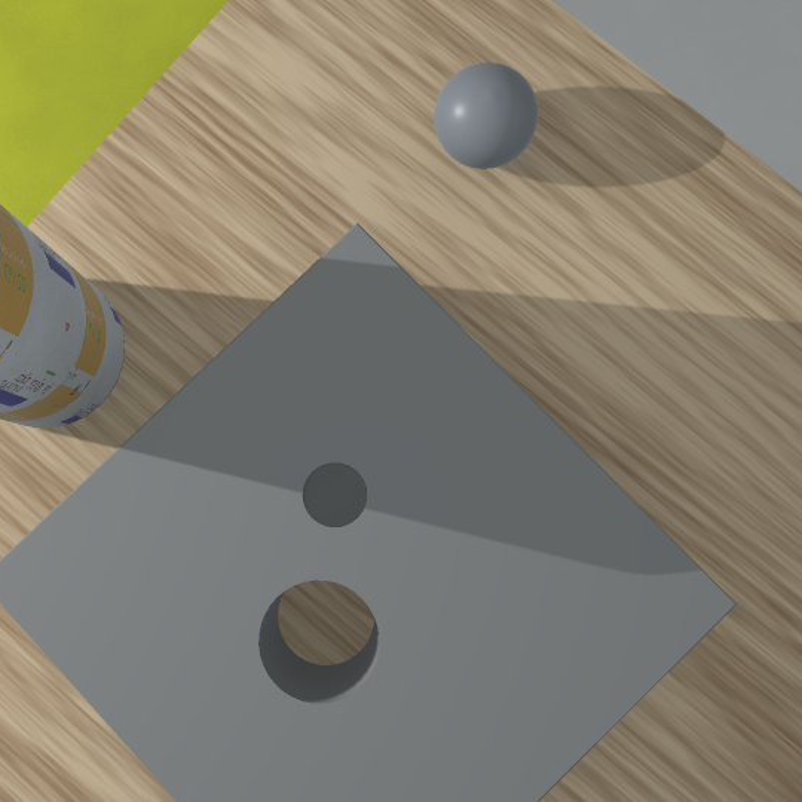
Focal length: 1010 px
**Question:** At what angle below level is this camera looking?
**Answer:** 83 degrees

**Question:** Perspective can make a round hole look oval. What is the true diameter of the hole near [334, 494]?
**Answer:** 0.7in

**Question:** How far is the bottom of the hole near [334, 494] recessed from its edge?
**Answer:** 0.6in

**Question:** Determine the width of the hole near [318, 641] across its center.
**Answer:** 1.2in

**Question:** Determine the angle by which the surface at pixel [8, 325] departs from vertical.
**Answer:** 0 degrees

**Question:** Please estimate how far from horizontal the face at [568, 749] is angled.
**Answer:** 0 degrees

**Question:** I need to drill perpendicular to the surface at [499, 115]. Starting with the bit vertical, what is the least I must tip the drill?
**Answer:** 22 degrees

